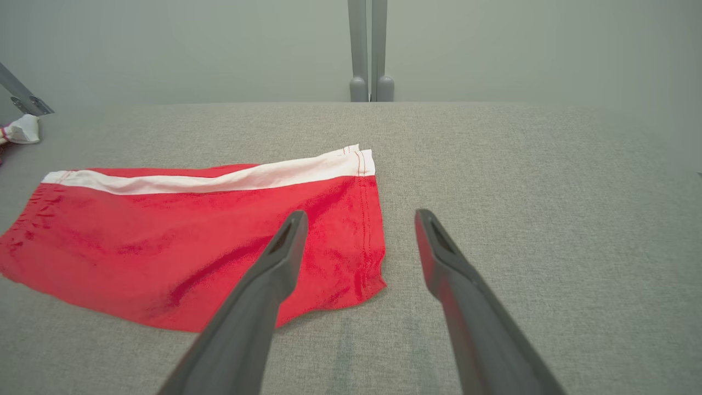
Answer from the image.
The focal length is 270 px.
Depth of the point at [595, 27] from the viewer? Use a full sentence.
The point at [595, 27] lies at roughly 52.4 centimetres from the camera.

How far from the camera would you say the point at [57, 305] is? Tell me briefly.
The depth of the point at [57, 305] is 22.6 centimetres.

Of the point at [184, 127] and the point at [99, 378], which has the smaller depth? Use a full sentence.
Depth-wise, of the point at [184, 127] and the point at [99, 378], the nearer is the point at [99, 378].

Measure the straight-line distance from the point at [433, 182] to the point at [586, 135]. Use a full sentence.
The segment joining the point at [433, 182] and the point at [586, 135] has a length of 21.9 centimetres.

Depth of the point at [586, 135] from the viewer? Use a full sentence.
From the lens, the point at [586, 135] is about 32.7 centimetres away.

